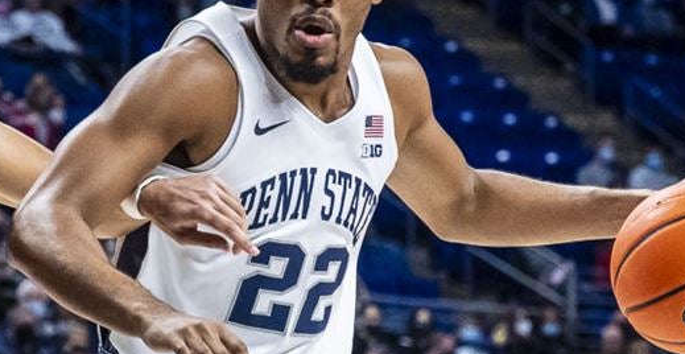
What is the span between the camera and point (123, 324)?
157 inches

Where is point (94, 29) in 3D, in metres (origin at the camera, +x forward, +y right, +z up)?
(16.53, -1.99, 1.18)

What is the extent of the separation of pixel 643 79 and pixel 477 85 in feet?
5.97

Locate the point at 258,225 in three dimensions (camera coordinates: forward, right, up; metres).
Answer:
(4.58, -0.19, -0.11)

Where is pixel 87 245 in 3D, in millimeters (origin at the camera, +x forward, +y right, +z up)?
(4172, -514, -138)

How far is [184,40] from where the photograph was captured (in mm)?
4718

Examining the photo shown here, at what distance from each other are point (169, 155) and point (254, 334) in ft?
1.45

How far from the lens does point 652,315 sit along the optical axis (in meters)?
4.99

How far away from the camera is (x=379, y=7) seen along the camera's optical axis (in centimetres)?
1944

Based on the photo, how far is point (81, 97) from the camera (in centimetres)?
1491

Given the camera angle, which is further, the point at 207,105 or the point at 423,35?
the point at 423,35

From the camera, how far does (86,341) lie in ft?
34.8

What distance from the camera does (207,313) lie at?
4.60 m

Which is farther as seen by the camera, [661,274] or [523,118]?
[523,118]

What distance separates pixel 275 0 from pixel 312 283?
0.66 m

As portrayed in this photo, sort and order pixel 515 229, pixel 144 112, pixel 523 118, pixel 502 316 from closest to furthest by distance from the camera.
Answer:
pixel 144 112
pixel 515 229
pixel 502 316
pixel 523 118

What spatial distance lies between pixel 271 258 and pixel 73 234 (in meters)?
0.55

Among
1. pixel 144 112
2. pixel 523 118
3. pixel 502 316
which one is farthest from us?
pixel 523 118

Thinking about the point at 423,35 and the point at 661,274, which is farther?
the point at 423,35

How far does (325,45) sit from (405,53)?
577mm

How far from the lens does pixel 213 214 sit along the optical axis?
13.4ft

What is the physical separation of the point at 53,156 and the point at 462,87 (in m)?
13.6

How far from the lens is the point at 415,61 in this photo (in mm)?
5173
